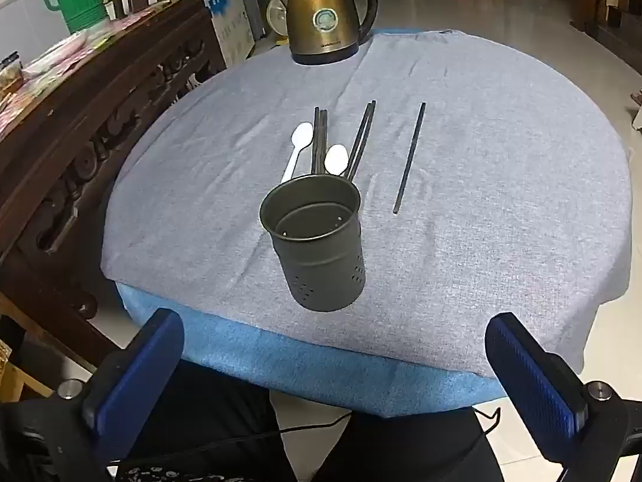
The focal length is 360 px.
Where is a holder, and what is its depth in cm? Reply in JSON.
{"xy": [314, 242], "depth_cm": 26.4}
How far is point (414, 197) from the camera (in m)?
0.415
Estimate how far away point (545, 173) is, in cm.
40.6
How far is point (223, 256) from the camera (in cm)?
39.9
